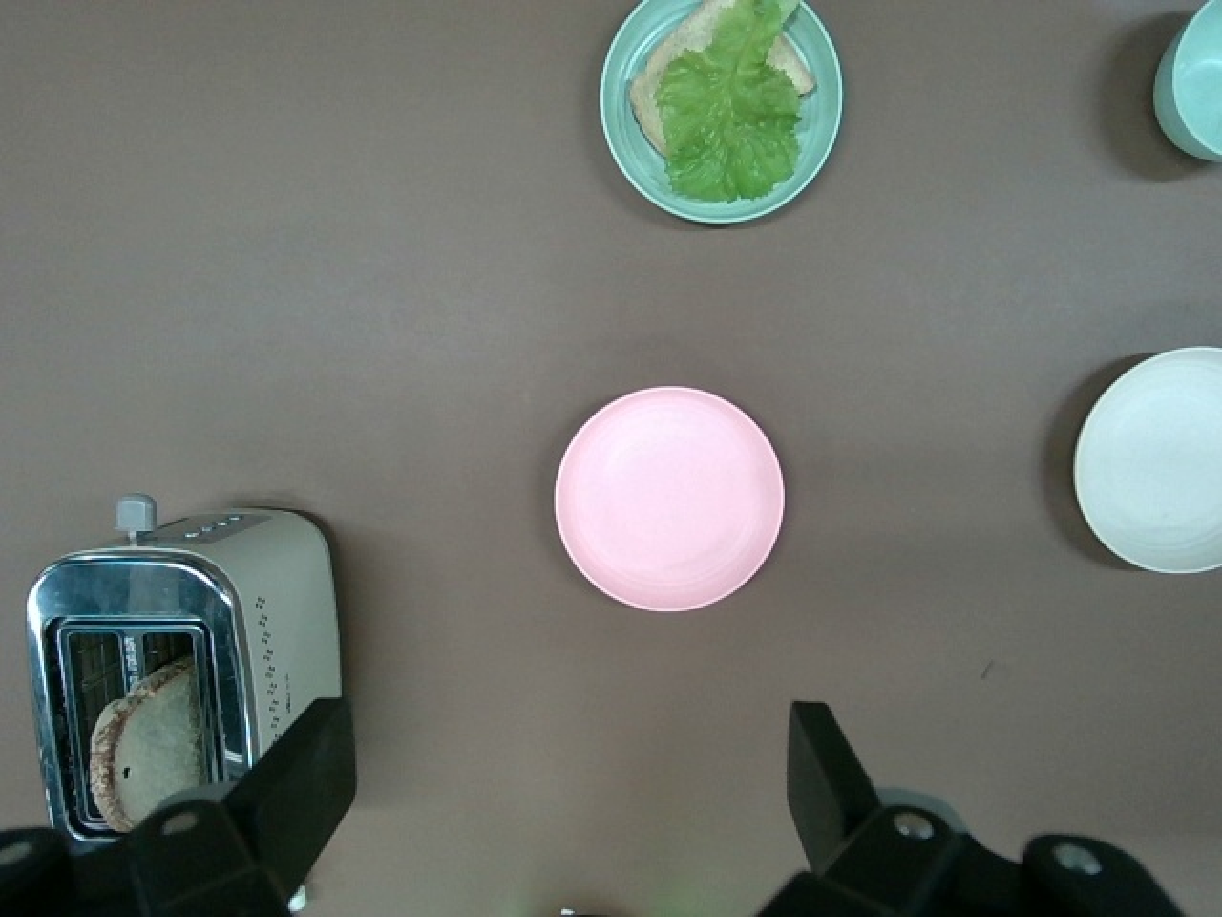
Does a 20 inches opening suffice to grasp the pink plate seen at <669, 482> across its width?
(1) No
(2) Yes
2
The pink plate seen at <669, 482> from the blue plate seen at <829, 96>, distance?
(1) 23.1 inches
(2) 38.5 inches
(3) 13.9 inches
3
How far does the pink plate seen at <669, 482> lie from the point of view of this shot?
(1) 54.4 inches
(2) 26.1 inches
2
